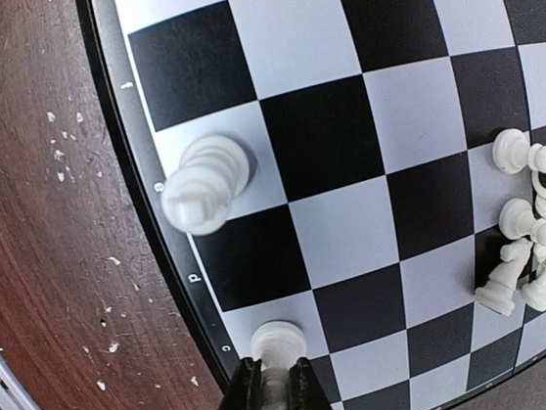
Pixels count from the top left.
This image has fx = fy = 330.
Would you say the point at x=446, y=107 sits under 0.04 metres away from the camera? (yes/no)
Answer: no
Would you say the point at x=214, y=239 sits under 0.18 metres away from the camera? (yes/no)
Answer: yes
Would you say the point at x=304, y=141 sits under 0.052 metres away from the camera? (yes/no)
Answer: no
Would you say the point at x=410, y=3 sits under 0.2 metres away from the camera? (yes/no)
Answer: yes
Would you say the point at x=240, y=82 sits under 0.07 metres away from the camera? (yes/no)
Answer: no
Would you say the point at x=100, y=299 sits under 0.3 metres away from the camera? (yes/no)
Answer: yes
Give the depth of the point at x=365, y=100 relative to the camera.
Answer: The camera is 0.092 metres from the point at x=365, y=100.
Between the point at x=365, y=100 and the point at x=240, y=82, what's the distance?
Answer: About 0.037 metres, straight-line.
